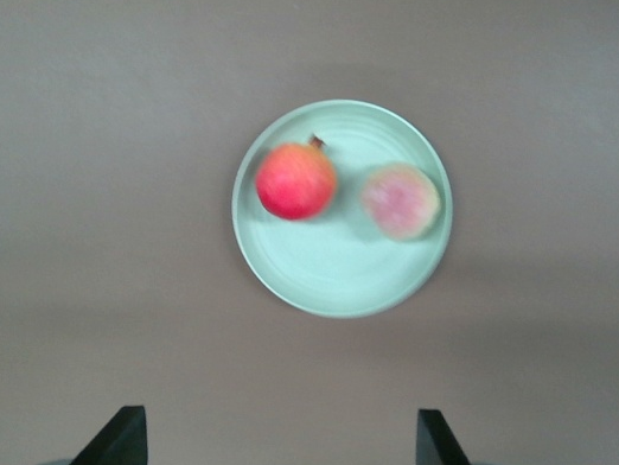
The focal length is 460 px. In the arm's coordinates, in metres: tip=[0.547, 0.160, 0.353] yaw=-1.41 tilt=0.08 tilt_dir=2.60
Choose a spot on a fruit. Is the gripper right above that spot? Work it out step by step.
Fruit: at (295, 179)
Spot straight below the gripper: (319, 251)
Error right in the image ≈ -0.020 m
Error up in the image ≈ 0.079 m
Image right, in the arm's axes = (cos(yaw), sin(yaw)) = (cos(-1.41), sin(-1.41)) = (0.160, -0.987)
Image up, in the arm's axes = (-sin(yaw), cos(yaw)) = (0.987, 0.160)
Move = error right × image right + error up × image up = -0.020 × (0.160, -0.987) + 0.079 × (0.987, 0.160) = (0.075, 0.032) m
Target = tip + move = (0.547, 0.160) + (0.075, 0.032) = (0.622, 0.192) m
Distance to move = √(0.075² + 0.032²) = 0.082 m
Lined up (within 0.02 m)? 0.082 ≥ 0.02, so no
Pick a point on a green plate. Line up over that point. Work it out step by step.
Green plate: at (330, 265)
Spot straight below the gripper: (319, 251)
Error right in the image ≈ 0.012 m
Error up in the image ≈ -0.016 m
Image right, in the arm's axes = (cos(yaw), sin(yaw)) = (cos(-1.41), sin(-1.41)) = (0.160, -0.987)
Image up, in the arm's axes = (-sin(yaw), cos(yaw)) = (0.987, 0.160)
Move = error right × image right + error up × image up = 0.012 × (0.160, -0.987) + (-0.016) × (0.987, 0.160) = (-0.014, -0.014) m
Target = tip + move = (0.547, 0.160) + (-0.014, -0.014) = (0.533, 0.146) m
Distance to move = √((-0.014)² + (-0.014)²) = 0.01980 m
Already lined up (within 0.02 m)? 0.01980 < 0.02, so yes
